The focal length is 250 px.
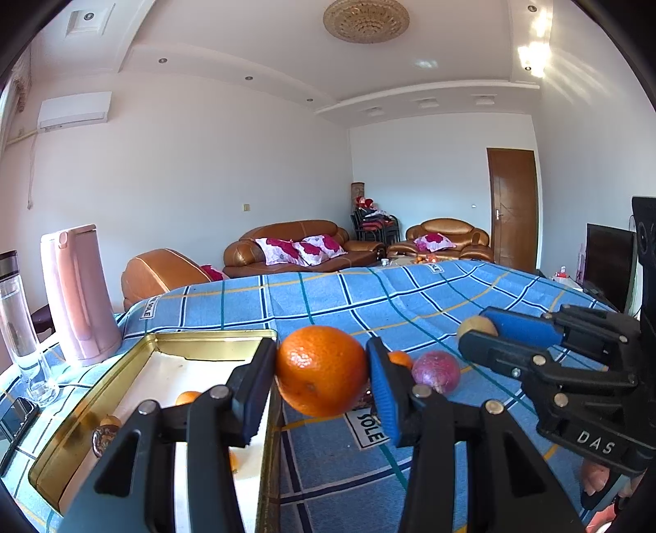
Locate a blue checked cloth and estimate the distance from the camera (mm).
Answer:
(410, 303), 458 mm

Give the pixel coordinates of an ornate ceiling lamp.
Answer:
(366, 19)

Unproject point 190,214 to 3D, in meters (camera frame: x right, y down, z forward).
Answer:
(-1.372, -0.696, 2.336)

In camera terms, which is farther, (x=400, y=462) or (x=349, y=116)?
(x=349, y=116)

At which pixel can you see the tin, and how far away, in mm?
(213, 335), 300 mm

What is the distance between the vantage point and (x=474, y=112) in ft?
9.681

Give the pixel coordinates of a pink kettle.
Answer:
(78, 295)

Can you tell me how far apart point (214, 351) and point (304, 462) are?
7.75 inches

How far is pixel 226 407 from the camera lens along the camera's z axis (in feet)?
0.234

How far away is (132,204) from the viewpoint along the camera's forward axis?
5.920ft

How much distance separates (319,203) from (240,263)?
1933 mm

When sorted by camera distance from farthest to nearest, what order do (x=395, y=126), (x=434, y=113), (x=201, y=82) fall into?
(x=395, y=126) > (x=434, y=113) > (x=201, y=82)

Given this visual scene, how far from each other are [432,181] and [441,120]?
1.192 meters

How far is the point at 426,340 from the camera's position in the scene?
0.339 m

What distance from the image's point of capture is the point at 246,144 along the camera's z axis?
2.715 meters

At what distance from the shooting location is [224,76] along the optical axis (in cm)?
211.1

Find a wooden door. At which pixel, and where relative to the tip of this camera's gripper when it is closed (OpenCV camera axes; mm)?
(512, 204), offset (3154, -1279, 2962)

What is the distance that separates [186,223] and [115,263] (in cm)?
87.1

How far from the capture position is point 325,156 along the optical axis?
12.840 feet

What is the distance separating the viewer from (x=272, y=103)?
2870mm

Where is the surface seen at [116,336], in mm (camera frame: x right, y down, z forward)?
(-375, 103, 339)

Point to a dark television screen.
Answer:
(608,262)

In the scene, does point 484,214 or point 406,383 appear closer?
point 406,383
